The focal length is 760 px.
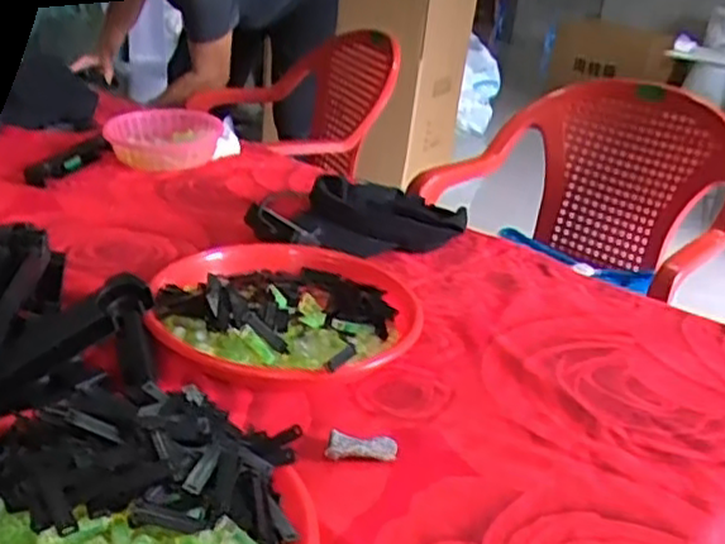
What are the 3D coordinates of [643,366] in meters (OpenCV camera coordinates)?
(0.269, 0.090, 0.730)

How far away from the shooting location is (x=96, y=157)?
1.094m

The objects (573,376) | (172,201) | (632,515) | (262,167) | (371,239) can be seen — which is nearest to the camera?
(632,515)

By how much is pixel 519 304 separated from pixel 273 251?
0.865 feet

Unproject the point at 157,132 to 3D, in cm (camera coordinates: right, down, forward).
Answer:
(-30.3, -20.6, 112.6)

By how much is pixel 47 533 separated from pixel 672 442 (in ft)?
1.554

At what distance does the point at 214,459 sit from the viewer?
0.445 m

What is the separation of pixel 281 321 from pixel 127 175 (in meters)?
0.511

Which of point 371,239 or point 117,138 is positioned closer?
point 371,239

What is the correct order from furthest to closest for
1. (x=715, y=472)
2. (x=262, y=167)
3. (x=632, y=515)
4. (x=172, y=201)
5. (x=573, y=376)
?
(x=262, y=167) > (x=172, y=201) > (x=573, y=376) > (x=715, y=472) > (x=632, y=515)

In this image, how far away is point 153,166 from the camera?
1.054m

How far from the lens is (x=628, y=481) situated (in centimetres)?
56.7

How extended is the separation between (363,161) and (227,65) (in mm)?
764

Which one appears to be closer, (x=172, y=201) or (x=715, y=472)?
(x=715, y=472)

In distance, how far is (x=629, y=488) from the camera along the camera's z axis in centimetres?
55.8

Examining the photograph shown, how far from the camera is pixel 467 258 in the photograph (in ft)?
2.965

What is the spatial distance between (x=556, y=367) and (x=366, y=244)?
0.270 m

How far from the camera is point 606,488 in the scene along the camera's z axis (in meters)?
0.556

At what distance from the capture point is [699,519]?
1.765 feet

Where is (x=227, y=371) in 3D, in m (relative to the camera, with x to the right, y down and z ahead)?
(-0.109, 0.080, 0.612)

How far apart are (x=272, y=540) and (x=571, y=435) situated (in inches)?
10.89

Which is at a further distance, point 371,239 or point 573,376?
point 371,239

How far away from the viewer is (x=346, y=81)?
4.639 feet
